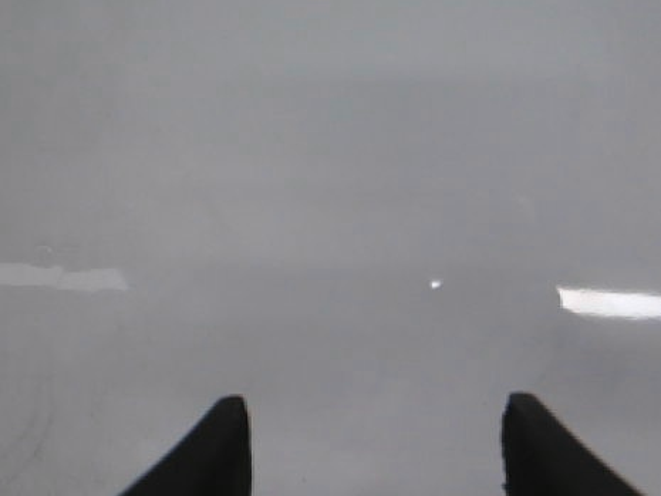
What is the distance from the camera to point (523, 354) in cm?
21.0

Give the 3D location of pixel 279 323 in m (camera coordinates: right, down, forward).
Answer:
(-0.017, 0.025, 0.228)

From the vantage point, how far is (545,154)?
205mm

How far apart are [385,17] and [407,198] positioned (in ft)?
0.18

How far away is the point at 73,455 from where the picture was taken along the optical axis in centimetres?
24.9

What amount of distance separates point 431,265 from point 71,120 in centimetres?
13.0

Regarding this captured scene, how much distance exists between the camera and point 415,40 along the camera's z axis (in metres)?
0.21

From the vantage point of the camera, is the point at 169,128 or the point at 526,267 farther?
the point at 169,128

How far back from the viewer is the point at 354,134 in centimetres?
21.9

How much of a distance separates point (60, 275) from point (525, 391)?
0.16m

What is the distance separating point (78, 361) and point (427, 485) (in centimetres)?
12.5

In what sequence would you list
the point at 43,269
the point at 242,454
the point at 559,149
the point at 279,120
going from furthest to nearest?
the point at 43,269 → the point at 279,120 → the point at 559,149 → the point at 242,454

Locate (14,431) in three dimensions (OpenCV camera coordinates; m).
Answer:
(-0.110, 0.064, 0.253)

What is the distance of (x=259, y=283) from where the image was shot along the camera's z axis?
229 mm

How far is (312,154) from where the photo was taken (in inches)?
8.75

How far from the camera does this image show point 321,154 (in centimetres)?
22.2

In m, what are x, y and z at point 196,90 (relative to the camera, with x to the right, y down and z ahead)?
(-0.043, -0.051, 0.231)

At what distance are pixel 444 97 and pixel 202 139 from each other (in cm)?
7.9

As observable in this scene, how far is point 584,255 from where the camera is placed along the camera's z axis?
0.668 ft

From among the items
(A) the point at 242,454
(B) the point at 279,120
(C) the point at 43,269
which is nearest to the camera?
(A) the point at 242,454

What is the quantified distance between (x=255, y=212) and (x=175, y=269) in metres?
0.03
